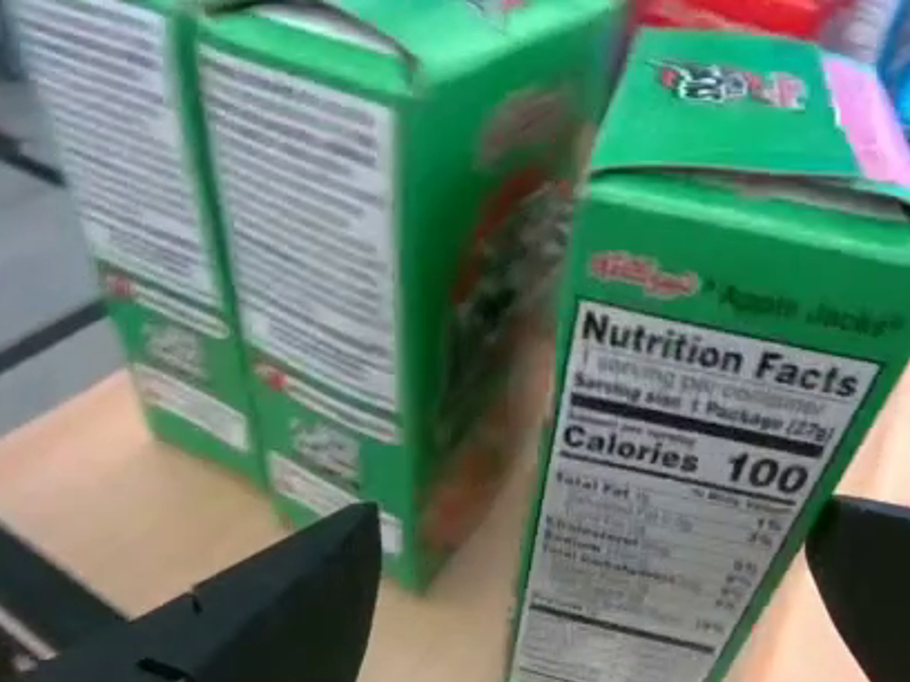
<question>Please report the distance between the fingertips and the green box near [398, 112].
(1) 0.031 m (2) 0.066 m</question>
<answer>(2) 0.066 m</answer>
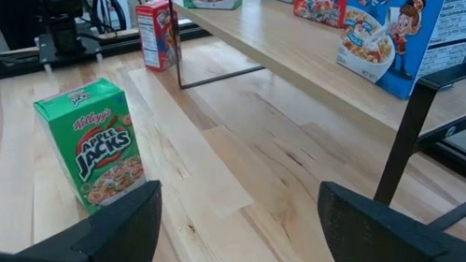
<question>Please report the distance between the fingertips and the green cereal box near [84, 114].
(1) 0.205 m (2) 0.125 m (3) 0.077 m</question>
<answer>(1) 0.205 m</answer>
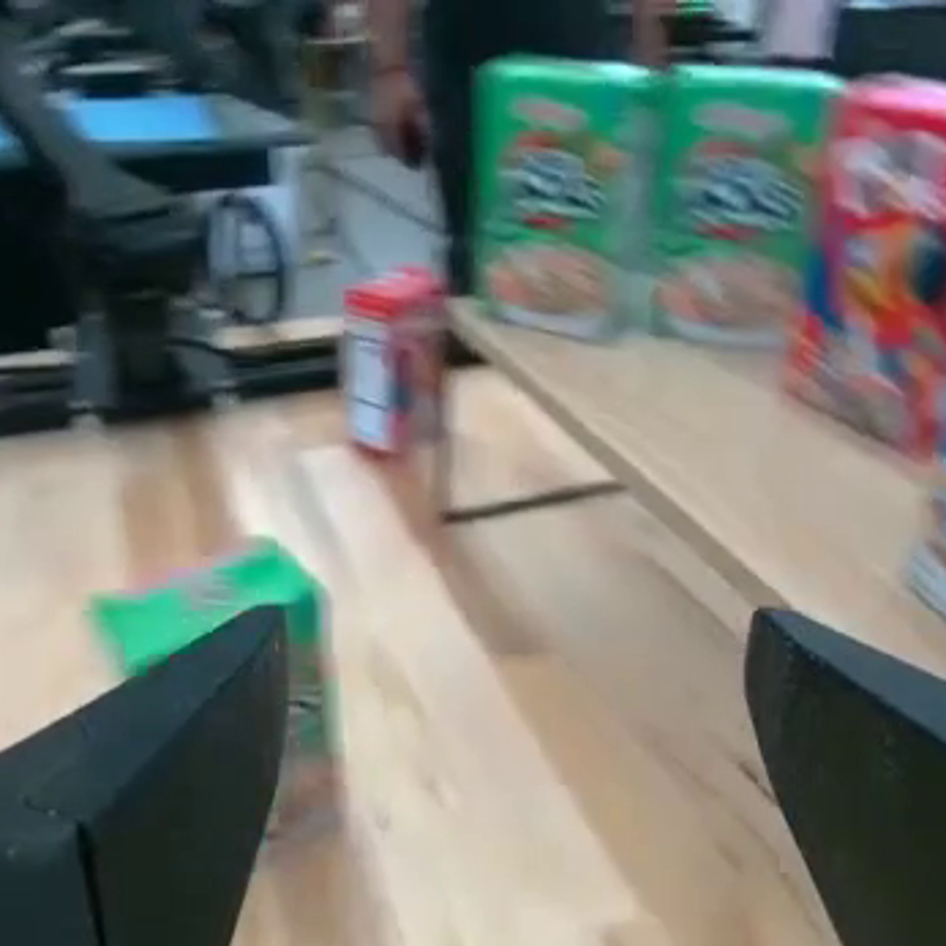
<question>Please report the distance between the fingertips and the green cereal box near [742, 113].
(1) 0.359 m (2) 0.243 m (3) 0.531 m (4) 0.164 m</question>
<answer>(1) 0.359 m</answer>
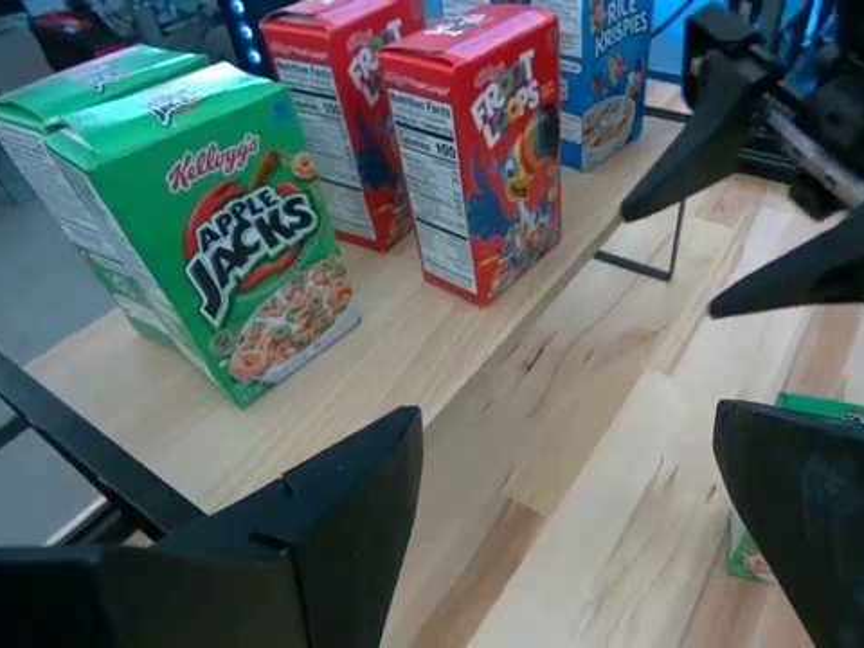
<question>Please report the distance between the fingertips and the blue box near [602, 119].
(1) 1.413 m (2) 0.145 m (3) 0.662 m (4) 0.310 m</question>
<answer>(4) 0.310 m</answer>
